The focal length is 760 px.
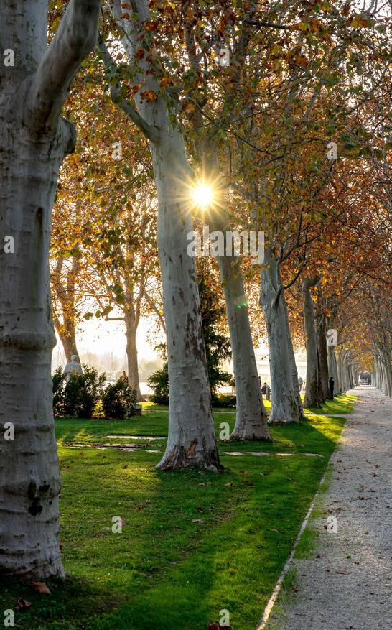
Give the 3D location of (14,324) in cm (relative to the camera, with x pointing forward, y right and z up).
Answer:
(600, -141, -7)

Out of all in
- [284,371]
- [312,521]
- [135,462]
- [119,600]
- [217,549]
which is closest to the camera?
[119,600]

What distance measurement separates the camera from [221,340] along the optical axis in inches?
1157

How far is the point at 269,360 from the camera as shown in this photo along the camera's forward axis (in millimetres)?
23586

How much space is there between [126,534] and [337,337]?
4902 cm

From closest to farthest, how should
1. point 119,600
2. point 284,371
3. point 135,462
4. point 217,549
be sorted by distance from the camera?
point 119,600 → point 217,549 → point 135,462 → point 284,371

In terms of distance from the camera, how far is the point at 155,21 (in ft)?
27.4

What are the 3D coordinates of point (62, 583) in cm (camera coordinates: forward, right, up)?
(601, -102, -206)

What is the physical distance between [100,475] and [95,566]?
5228 mm

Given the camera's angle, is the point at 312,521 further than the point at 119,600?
Yes

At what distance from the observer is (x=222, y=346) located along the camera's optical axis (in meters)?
29.7

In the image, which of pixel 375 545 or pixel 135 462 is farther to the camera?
pixel 135 462

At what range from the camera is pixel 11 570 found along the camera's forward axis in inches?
230

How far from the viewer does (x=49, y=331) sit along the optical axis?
6.27 meters

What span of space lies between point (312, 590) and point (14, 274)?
3738mm

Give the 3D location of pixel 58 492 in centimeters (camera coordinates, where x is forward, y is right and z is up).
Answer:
(624, -110, -142)

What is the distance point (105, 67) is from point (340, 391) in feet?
180

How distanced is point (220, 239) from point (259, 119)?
4.22m

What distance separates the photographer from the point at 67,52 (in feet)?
18.3

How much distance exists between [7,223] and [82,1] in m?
1.80

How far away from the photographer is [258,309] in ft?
151

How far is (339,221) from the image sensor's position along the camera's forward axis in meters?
28.8

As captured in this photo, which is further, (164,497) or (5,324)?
(164,497)
